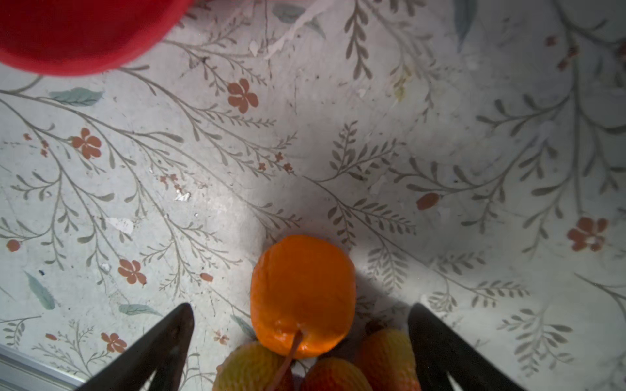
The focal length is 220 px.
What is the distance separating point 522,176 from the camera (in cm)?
10.8

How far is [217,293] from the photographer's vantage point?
0.135m

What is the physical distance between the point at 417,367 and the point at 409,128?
0.313 ft

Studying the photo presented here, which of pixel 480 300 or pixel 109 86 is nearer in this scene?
pixel 109 86

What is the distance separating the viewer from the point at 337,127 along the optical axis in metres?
0.104

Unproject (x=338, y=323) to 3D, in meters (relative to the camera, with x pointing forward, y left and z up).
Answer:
(0.092, -0.010, -0.049)

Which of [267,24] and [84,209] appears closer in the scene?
[267,24]

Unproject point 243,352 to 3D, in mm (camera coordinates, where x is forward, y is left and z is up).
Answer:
(97, 31, -65)

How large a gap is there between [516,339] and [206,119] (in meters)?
0.207

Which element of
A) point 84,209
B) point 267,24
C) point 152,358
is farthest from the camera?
point 84,209

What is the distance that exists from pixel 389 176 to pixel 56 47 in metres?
0.121

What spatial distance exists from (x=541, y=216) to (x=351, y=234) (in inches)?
3.61

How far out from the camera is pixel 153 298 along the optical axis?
13.8 cm

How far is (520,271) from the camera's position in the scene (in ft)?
0.404

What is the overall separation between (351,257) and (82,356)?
211 mm

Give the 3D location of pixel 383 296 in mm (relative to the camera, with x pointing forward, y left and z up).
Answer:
(131, -40, -55)

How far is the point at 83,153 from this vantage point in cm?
11.1

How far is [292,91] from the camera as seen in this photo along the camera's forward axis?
9.9 centimetres

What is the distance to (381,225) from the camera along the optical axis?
0.387 ft

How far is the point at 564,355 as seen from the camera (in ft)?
0.454

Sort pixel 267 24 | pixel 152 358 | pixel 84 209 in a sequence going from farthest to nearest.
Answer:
1. pixel 84 209
2. pixel 267 24
3. pixel 152 358

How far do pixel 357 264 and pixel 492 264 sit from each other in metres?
0.070
